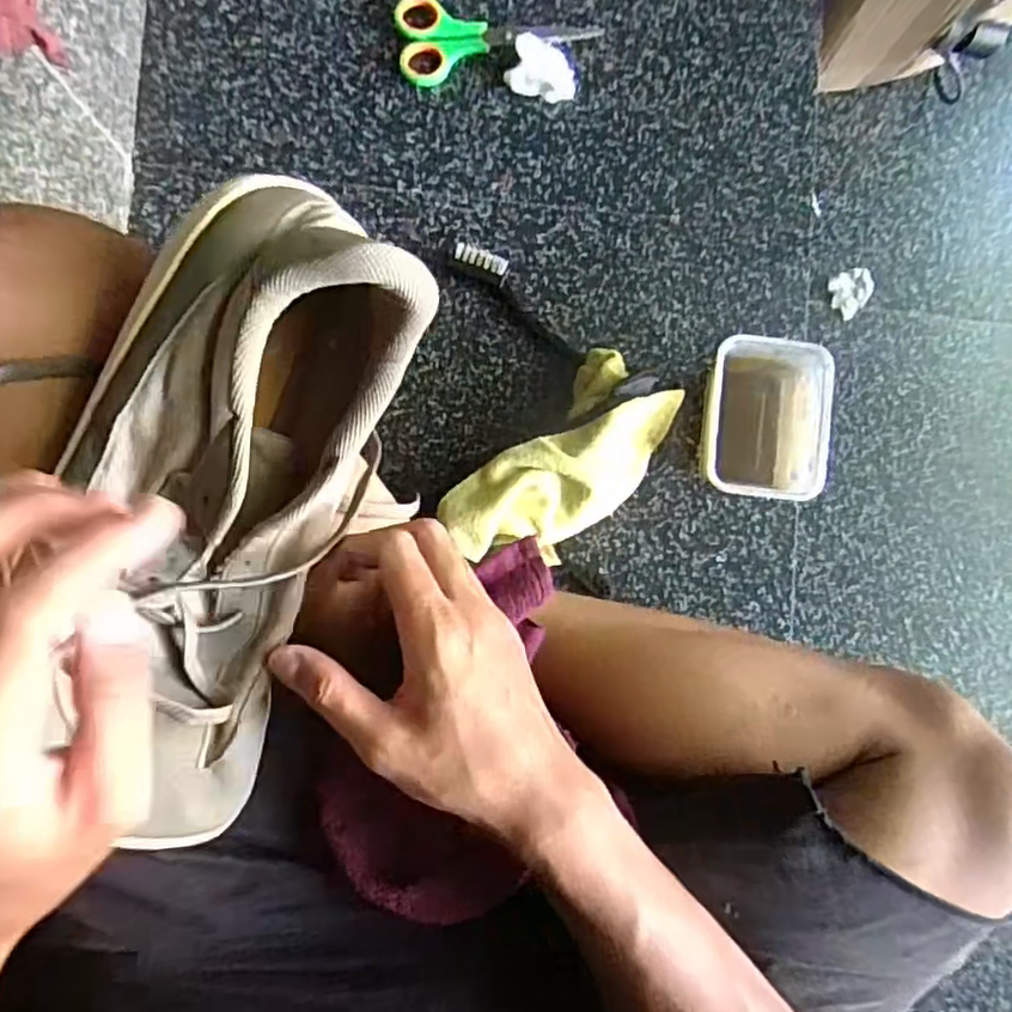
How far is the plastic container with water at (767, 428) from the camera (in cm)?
53.0
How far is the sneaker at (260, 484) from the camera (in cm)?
31.5
